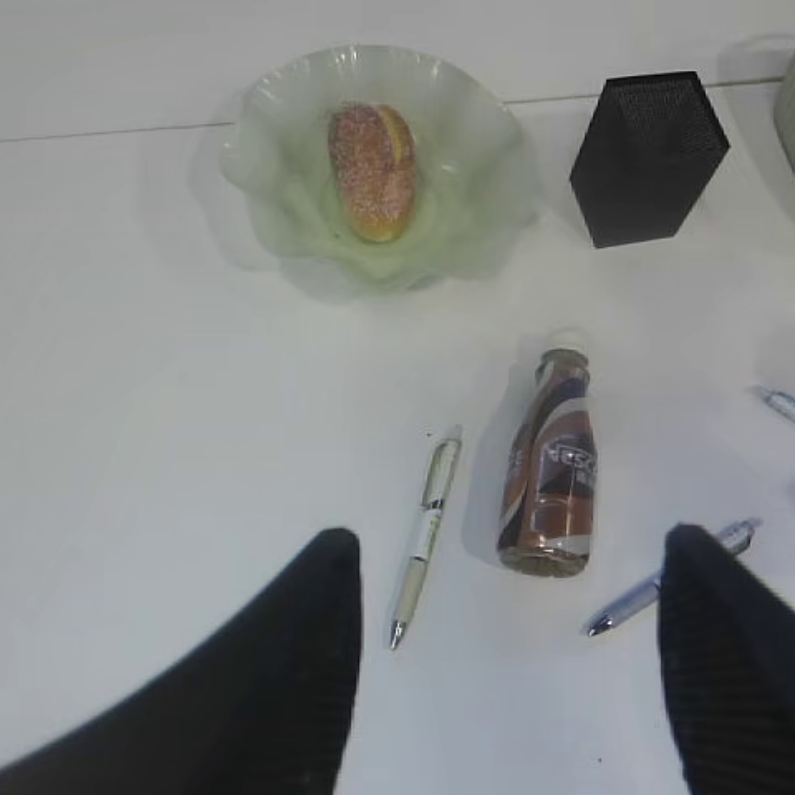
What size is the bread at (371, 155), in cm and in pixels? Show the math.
Actual size: about 9.5 cm
Edge pixels: (371, 106), (371, 240)
Size in the image = 240 - 106 = 134 px
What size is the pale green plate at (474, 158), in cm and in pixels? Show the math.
Actual size: about 21.9 cm
Edge pixels: (241, 116), (532, 217)
Size in the image = sqrt((532 - 241)^2 + (217 - 116)^2) = 308 px
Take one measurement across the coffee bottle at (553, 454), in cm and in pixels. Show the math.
Actual size: about 5.6 cm
Edge pixels: (510, 449), (597, 460)
Size in the image = sqrt((597 - 510)^2 + (460 - 449)^2) = 88 px
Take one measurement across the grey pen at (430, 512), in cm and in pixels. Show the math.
Actual size: about 14.3 cm
Edge pixels: (397, 648), (451, 431)
Size in the image = sqrt((451 - 397)^2 + (648 - 431)^2) = 224 px
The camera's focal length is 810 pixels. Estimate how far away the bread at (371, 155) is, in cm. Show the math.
Depth = focal length * actual size / size in the image = 810 * 9.5 / 134 = 57.4 cm
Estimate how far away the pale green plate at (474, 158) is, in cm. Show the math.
Depth = focal length * actual size / size in the image = 810 * 21.9 / 308 = 57.6 cm
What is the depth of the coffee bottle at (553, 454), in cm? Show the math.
Depth = focal length * actual size / size in the image = 810 * 5.6 / 88 = 51.5 cm
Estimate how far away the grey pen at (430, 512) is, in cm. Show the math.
Depth = focal length * actual size / size in the image = 810 * 14.3 / 224 = 51.7 cm
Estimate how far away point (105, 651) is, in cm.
46.5
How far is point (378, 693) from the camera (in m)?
0.478
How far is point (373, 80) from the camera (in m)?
0.630
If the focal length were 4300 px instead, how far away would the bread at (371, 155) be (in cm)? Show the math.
Depth = focal length * actual size / size in the image = 4300 * 9.5 / 134 = 304.9 cm
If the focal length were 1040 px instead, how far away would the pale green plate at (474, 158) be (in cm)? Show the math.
Depth = focal length * actual size / size in the image = 1040 * 21.9 / 308 = 73.9 cm
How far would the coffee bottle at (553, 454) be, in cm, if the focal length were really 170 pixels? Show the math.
Depth = focal length * actual size / size in the image = 170 * 5.6 / 88 = 10.8 cm
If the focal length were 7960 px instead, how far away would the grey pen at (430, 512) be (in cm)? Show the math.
Depth = focal length * actual size / size in the image = 7960 * 14.3 / 224 = 508.2 cm
